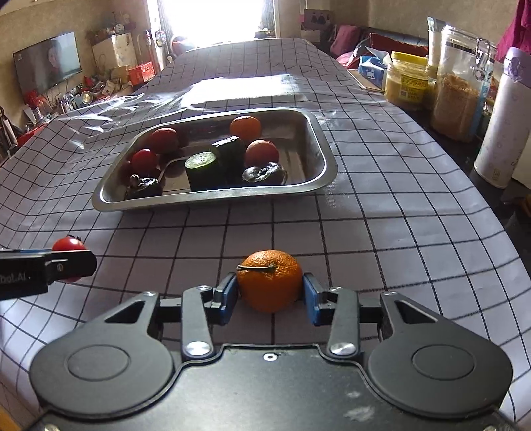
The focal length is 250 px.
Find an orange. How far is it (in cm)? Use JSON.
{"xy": [269, 289], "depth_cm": 12.3}
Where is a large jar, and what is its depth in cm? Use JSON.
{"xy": [406, 84], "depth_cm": 36.2}
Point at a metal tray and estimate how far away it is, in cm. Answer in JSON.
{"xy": [307, 157], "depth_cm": 26.4}
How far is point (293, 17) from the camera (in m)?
3.032
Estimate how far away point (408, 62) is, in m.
0.338
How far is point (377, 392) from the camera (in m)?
0.039
